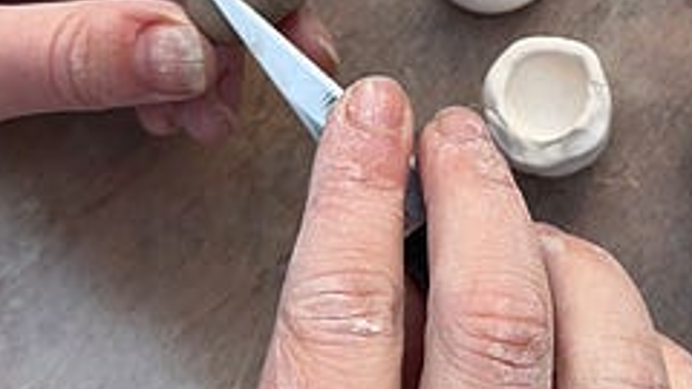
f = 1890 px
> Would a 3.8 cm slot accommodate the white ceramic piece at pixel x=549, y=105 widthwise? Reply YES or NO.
YES.
